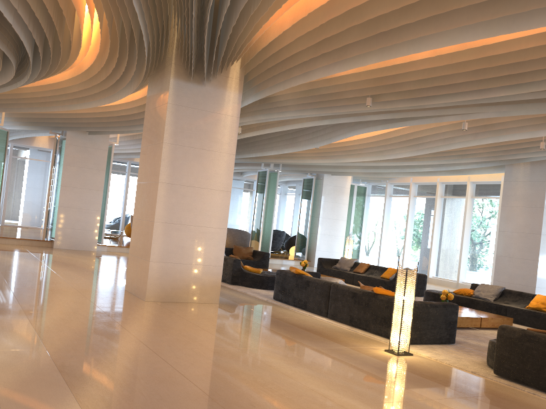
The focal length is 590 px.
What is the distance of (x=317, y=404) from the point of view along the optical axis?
4730 mm

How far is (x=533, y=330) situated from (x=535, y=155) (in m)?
7.56

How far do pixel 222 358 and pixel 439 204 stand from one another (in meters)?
15.6

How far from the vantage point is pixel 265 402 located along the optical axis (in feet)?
15.3

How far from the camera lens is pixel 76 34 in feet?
35.7

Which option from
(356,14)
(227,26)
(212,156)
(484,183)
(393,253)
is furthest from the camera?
(393,253)

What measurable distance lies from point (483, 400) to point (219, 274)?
5.31 meters

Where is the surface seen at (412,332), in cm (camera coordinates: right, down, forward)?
(185, 170, 777)

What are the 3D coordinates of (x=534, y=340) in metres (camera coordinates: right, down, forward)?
(2.70, 1.41, 6.00)

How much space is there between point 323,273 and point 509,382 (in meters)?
11.1

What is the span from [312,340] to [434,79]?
13.6 ft

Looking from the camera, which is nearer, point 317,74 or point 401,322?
point 401,322

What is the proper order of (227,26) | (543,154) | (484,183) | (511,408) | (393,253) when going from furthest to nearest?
(393,253), (484,183), (543,154), (227,26), (511,408)

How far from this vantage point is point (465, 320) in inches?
383

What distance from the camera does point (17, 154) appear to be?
2427 centimetres

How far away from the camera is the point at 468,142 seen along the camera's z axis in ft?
40.8

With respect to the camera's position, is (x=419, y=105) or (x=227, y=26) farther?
(x=419, y=105)

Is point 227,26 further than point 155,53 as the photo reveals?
No

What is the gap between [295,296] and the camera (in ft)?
33.8

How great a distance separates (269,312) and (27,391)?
546 cm

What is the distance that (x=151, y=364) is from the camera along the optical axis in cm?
547

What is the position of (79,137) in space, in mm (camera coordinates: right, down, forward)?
(-5813, -2011, 17994)

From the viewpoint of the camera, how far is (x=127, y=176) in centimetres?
2620
